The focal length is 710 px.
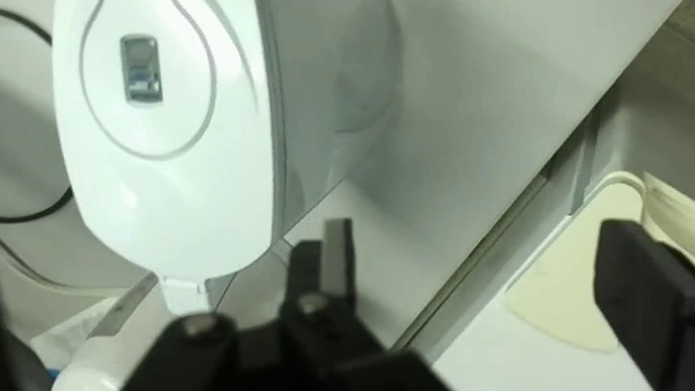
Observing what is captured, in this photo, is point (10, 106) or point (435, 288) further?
point (10, 106)

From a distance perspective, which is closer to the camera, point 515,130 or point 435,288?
point 515,130

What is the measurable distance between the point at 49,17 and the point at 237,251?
0.466 meters

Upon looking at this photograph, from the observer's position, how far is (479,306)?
52.1cm

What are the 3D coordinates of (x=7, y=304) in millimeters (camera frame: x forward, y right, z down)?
(928, -441, 141)

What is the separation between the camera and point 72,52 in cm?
39.0

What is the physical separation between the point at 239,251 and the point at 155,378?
0.305 meters

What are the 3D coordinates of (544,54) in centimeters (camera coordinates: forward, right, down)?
(57.6, 16.0, -11.4)

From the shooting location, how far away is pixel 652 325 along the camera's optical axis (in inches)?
5.59

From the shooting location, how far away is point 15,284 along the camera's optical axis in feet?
2.992

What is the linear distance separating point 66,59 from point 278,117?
0.128 metres

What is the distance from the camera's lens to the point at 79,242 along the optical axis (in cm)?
84.8

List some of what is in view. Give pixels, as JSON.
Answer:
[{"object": "white water-filter pitcher", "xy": [164, 155]}]

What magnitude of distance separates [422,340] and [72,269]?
18.09 inches

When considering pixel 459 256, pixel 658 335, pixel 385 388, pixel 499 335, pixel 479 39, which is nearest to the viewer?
pixel 385 388

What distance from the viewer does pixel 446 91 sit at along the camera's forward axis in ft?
2.018

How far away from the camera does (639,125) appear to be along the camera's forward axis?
575 millimetres

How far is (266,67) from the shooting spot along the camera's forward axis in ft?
1.169
